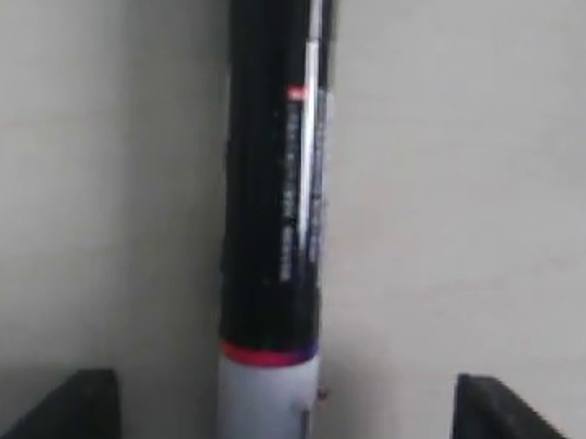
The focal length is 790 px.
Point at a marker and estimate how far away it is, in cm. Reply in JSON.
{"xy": [274, 243], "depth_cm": 10.5}
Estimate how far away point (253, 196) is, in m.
0.104
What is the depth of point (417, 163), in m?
0.121
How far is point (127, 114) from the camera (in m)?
0.113
